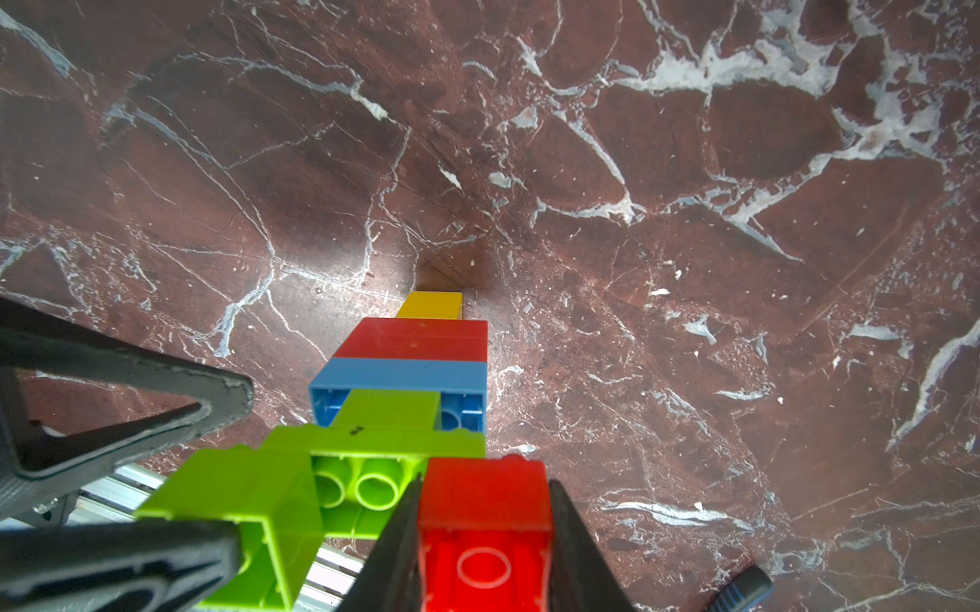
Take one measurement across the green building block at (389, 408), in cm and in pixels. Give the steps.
Real size ≈ 3.2 cm
Opposite edges: (341, 407), (439, 410)
Size in pixels = sqrt((439 - 341)^2 + (410 - 407)^2) = 98 px
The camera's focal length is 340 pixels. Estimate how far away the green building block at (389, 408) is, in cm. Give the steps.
Distance = focal length * real size / size in pixels = 340 * 3.2 / 98 = 11.1 cm
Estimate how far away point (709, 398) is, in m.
0.24
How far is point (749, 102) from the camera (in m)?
0.18
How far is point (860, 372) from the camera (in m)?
0.23
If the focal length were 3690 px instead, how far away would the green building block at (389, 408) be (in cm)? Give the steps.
Distance = focal length * real size / size in pixels = 3690 * 3.2 / 98 = 120.5 cm
